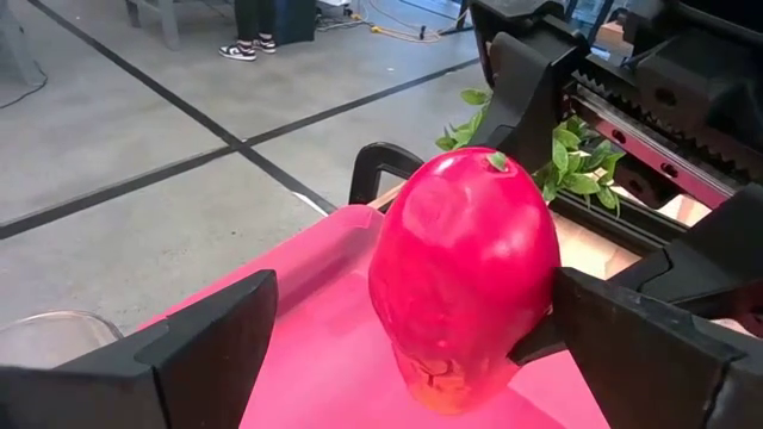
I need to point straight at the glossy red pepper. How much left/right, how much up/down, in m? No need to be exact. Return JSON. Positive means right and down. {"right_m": 0.01, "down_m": -0.01}
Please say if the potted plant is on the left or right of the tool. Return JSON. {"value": "right"}
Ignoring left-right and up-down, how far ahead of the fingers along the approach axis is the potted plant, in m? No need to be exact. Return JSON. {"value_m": 0.21}
